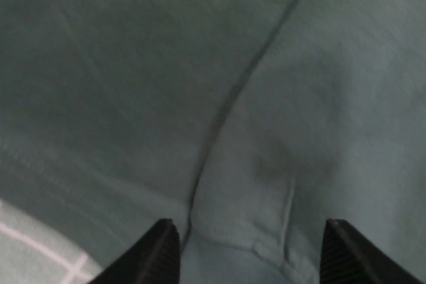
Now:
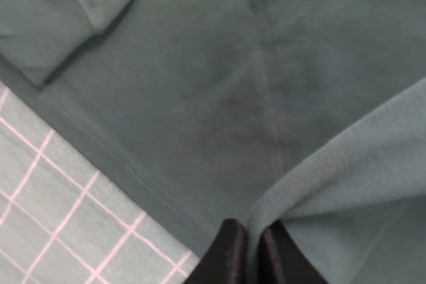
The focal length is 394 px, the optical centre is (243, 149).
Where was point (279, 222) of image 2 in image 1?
on the gripper
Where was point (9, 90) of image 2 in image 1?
out of view
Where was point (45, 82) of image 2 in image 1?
out of view
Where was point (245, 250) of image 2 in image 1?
on the gripper
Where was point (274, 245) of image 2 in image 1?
on the gripper
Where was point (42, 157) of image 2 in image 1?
out of view
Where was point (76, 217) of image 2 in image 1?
out of view
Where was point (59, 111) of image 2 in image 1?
out of view
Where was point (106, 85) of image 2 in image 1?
out of view
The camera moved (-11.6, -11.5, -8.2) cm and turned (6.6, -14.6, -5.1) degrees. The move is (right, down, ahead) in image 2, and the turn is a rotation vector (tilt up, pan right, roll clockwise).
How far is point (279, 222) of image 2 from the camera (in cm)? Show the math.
Same point in image 1: it moves with the camera, so can't triangulate
Depth by eye ≈ 11.3 cm
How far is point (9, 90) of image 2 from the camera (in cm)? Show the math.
Same point in image 1: out of view, so can't triangulate
Depth by eye ≈ 25.1 cm
